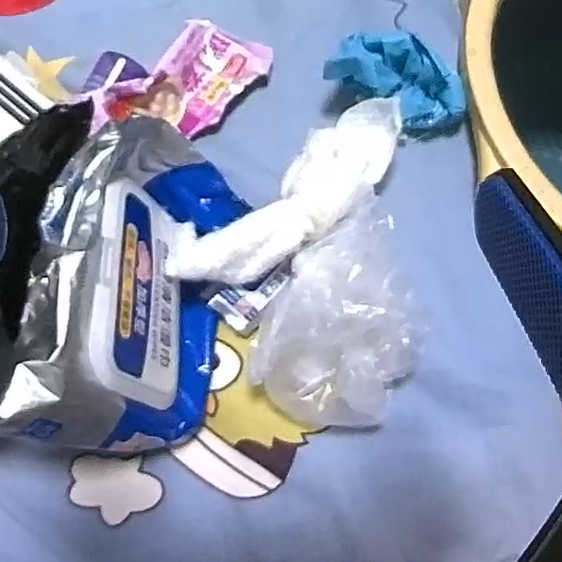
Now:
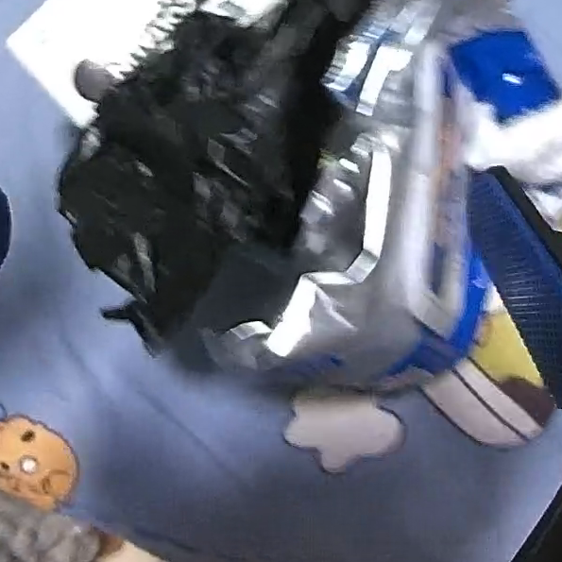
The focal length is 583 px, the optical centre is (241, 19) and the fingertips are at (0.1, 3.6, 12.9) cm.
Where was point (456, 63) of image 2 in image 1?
[153, 194]
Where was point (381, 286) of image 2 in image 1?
[73, 369]
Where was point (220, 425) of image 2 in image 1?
[15, 489]
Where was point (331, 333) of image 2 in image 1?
[41, 404]
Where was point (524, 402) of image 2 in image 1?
[261, 460]
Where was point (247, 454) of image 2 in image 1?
[42, 513]
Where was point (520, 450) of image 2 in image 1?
[265, 500]
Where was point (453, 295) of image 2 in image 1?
[158, 375]
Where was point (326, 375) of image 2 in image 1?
[57, 439]
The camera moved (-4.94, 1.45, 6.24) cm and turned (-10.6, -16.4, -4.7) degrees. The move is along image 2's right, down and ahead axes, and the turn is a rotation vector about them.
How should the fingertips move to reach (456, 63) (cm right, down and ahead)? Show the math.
In image 1: (153, 194)
Lens distortion: too large to triangulate
Depth ≈ 20.2 cm
Right of the camera ≈ 7.8 cm
Down from the camera ≈ 1.6 cm
From the fingertips = (right, down, depth) - fingertips = (7.8, 1.6, 20.2) - (0.1, 3.6, 12.9) = (7.7, -2.0, 7.3) cm
If I closed now, would that point be between the fingertips? no
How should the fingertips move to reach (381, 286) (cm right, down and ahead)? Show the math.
In image 1: (73, 369)
Lens distortion: too large to triangulate
Depth ≈ 13.4 cm
Right of the camera ≈ 3.5 cm
Down from the camera ≈ 6.8 cm
From the fingertips = (right, down, depth) - fingertips = (3.5, 6.8, 13.4) - (0.1, 3.6, 12.9) = (3.4, 3.2, 0.5) cm
If I closed now, would that point be between the fingertips? no
